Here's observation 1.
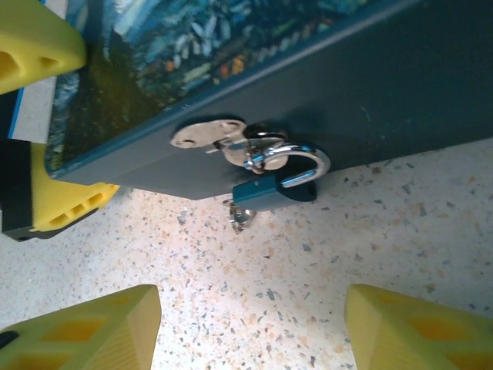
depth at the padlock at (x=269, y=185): 10.7 cm
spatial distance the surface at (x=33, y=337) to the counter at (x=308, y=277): 9.1 cm
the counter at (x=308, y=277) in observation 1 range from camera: 12.1 cm
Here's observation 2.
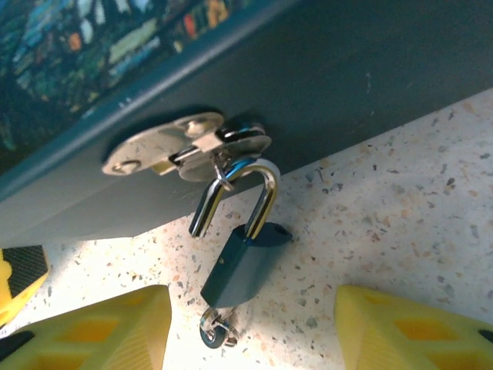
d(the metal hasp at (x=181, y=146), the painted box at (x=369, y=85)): 3.8 cm
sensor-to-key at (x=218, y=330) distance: 10.9 cm
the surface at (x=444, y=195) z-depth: 8.5 cm
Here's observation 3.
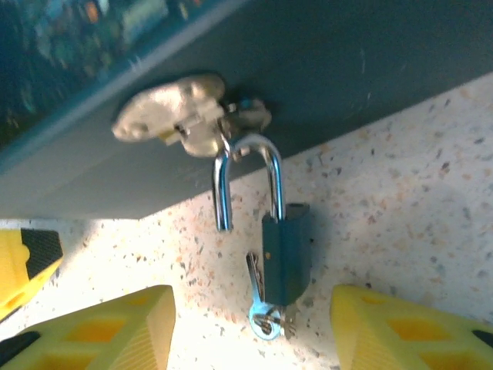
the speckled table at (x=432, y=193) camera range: 8.8 cm
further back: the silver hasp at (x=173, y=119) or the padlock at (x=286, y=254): The padlock
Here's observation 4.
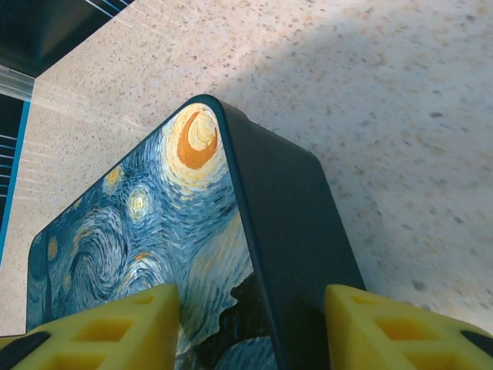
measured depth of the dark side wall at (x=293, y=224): 10.3 cm
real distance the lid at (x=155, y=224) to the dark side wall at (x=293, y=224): 5.0 cm
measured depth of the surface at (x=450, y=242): 11.4 cm
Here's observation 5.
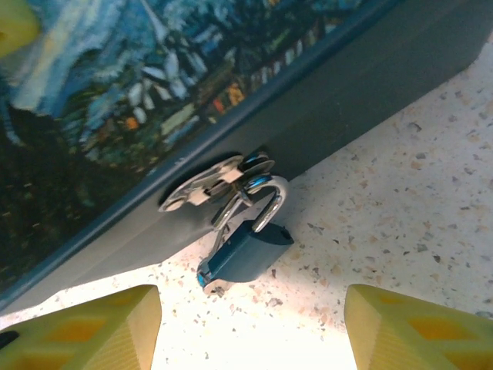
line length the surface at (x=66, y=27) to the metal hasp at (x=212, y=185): 5.1 cm
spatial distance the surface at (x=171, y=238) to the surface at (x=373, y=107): 8.1 cm
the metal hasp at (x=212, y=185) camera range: 6.8 cm
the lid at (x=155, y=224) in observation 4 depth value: 11.2 cm
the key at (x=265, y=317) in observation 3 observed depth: 10.3 cm
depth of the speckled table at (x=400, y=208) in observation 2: 9.0 cm
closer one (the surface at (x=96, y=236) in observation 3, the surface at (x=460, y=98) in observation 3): The surface at (x=460, y=98) in observation 3
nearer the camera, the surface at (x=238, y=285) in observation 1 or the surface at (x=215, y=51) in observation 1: The surface at (x=215, y=51) in observation 1
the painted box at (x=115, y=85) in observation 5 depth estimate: 6.4 cm
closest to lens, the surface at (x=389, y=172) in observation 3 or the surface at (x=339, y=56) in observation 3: The surface at (x=339, y=56) in observation 3
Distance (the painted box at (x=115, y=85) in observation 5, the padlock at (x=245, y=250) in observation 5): 6.5 cm
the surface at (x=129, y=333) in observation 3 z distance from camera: 6.4 cm
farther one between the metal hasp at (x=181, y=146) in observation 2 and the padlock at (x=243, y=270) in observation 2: The padlock
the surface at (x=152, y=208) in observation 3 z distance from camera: 12.4 cm
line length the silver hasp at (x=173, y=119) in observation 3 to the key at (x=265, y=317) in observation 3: 7.7 cm
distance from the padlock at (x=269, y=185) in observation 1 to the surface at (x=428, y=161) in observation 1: 5.4 cm
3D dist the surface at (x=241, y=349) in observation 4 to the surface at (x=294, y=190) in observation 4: 5.9 cm
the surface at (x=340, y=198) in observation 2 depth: 9.8 cm
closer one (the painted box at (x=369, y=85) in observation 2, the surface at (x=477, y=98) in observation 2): The painted box at (x=369, y=85) in observation 2
